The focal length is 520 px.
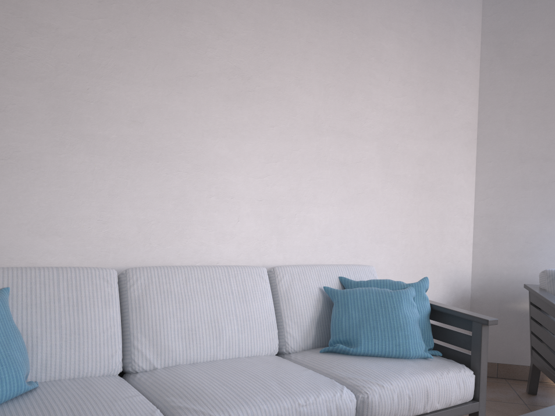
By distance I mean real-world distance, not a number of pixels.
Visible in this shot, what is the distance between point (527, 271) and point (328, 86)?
72.8 inches

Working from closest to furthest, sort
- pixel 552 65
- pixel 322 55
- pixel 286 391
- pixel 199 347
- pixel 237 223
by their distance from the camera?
1. pixel 286 391
2. pixel 199 347
3. pixel 237 223
4. pixel 322 55
5. pixel 552 65

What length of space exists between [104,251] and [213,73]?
3.07ft

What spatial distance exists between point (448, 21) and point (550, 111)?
0.90m

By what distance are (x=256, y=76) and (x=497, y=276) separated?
83.3 inches

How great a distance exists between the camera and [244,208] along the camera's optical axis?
8.10 feet

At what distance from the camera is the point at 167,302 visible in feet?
6.51

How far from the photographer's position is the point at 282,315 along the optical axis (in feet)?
7.46

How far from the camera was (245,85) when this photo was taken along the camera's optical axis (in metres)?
2.47

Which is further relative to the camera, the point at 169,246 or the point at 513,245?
the point at 513,245

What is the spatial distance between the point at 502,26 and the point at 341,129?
1.56 meters

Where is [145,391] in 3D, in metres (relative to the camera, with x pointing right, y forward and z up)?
(-0.44, 1.71, -0.61)

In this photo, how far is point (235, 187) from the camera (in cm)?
244

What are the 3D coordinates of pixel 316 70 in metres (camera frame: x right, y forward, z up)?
(0.21, 2.71, 0.72)

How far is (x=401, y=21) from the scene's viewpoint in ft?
10.0

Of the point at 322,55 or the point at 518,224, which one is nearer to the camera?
the point at 322,55

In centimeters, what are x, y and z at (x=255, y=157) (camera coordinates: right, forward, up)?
(-11, 250, 25)

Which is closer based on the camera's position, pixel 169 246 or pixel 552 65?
pixel 169 246

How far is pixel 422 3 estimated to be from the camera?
3.16m

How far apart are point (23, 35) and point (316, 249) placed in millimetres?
1636

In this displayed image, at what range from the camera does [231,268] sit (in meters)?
2.22

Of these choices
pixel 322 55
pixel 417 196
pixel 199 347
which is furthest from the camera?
pixel 417 196

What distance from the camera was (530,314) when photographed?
311 centimetres
